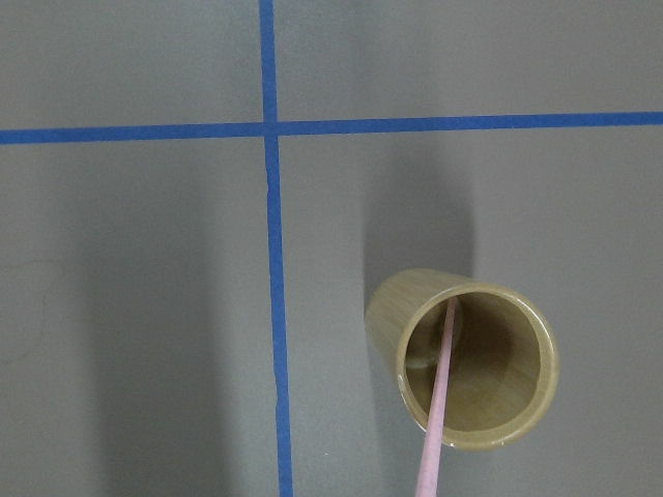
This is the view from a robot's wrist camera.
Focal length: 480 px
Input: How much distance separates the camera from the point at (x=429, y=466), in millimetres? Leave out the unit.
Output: 200
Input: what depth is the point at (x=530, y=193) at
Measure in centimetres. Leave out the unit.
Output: 35.9
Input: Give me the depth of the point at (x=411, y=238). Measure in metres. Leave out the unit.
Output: 0.355
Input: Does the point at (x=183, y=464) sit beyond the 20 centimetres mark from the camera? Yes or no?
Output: Yes
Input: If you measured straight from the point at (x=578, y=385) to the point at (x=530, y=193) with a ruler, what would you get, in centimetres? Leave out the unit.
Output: 15.2
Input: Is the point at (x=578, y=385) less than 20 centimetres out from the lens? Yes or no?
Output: No
